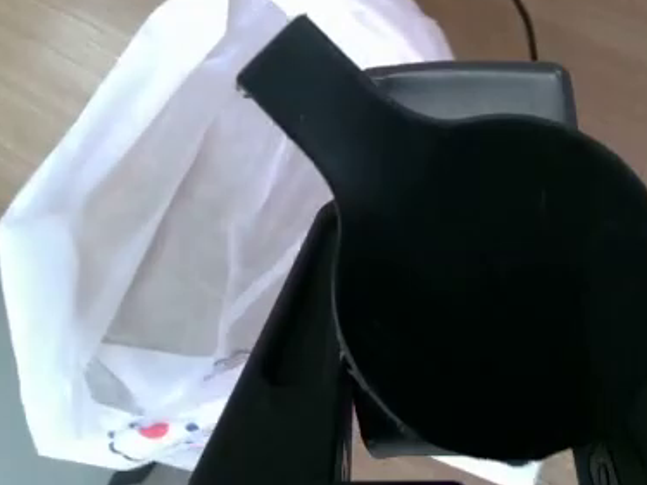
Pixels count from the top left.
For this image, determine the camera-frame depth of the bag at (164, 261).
413 millimetres
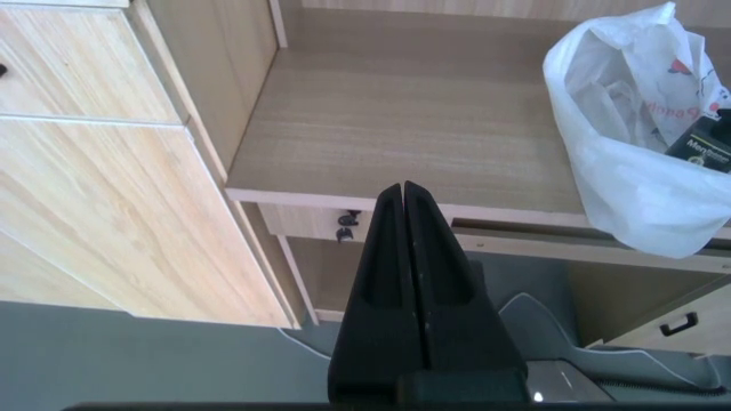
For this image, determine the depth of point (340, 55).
671 millimetres
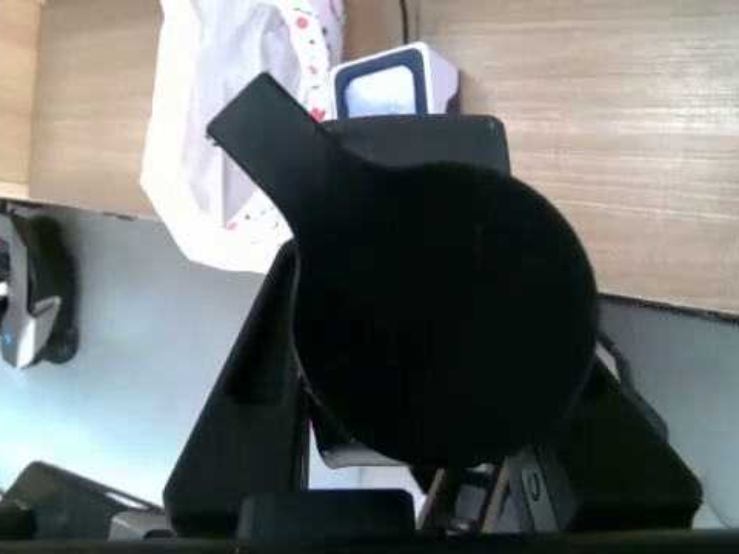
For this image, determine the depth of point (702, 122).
356 millimetres
